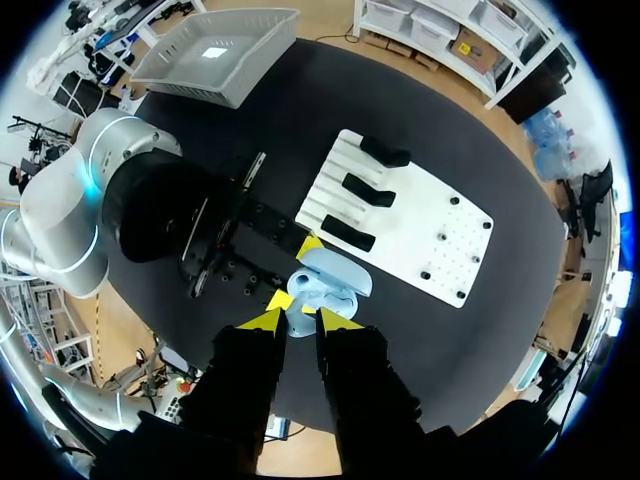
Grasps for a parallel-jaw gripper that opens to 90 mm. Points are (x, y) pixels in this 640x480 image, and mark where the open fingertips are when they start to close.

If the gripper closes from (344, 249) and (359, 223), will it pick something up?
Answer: Yes

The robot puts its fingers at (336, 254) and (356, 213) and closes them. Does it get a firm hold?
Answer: Yes

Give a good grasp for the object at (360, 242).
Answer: [[338, 248], [353, 218]]

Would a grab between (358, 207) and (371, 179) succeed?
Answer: Yes

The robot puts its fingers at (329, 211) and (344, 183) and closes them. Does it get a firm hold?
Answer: No

